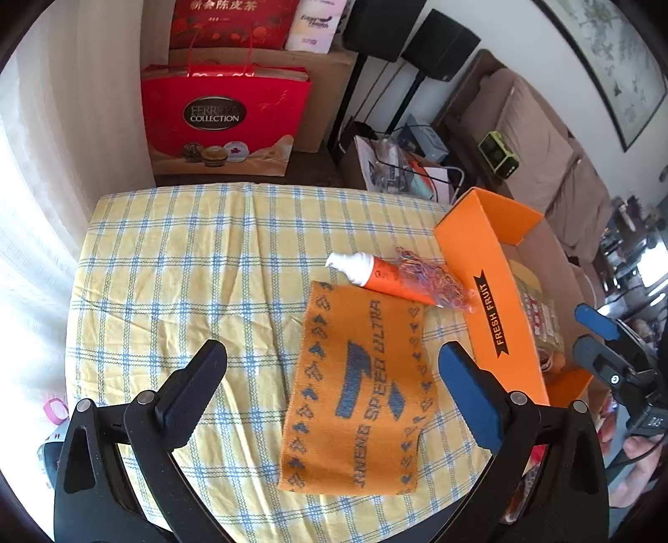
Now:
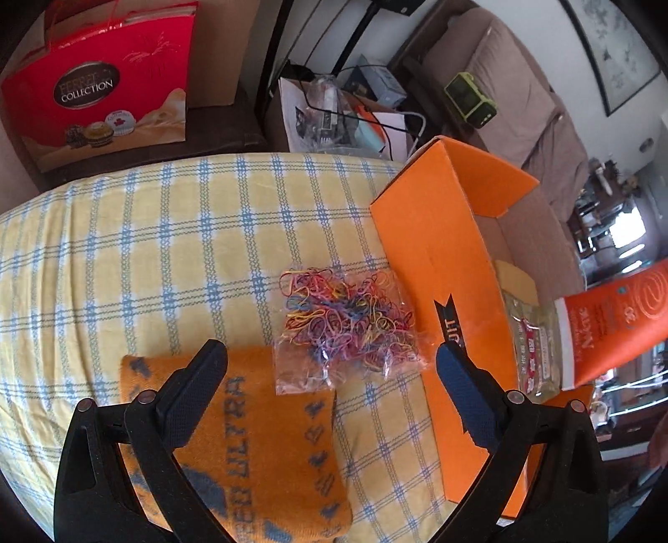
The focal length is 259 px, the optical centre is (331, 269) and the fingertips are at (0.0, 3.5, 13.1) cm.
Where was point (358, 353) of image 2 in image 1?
[435, 291]
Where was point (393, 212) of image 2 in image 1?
[447, 234]
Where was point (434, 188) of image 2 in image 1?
[471, 221]
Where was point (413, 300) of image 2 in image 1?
[461, 281]
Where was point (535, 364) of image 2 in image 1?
[539, 320]
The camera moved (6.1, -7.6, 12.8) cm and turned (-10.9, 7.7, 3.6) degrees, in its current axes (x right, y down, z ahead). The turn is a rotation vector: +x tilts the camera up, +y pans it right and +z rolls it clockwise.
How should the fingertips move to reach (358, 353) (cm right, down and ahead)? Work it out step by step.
Same point in image 1: (435, 291)
Lens distortion: small
Corrected for the turn = (435, 291) rotated by (10.9, -7.7, -3.6) degrees = (396, 236)
Parallax in y = 236 − 353 = -117 px
Pixels from centre = 236 − 269 = -33 px
Depth = (focal length × move down − pixels from centre × move ahead) ÷ parallax = (259 × (-7.6) − (-33) × 12.8) ÷ (-117) = (-1968.4 − (-422.4)) ÷ (-117) = -1546 ÷ (-117) = 13.2 cm
Right of the camera ≈ 1.4 cm
Down from the camera ≈ 4.5 cm
From the fingertips = (right, down, depth) − fingertips = (1.4, 4.5, 13.2) − (0.0, 3.5, 13.1) = (1.4, 1.0, 0.1) cm
If I closed now, would that point be between the fingertips? maybe
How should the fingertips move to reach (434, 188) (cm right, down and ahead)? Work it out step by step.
Same point in image 1: (471, 221)
Lens distortion: too large to triangulate
Depth ≈ 15.1 cm
Right of the camera ≈ 6.6 cm
Down from the camera ≈ -5.2 cm
From the fingertips = (right, down, depth) − fingertips = (6.6, -5.2, 15.1) − (0.0, 3.5, 13.1) = (6.6, -8.7, 2.0) cm
If I closed now, would that point be between the fingertips? no
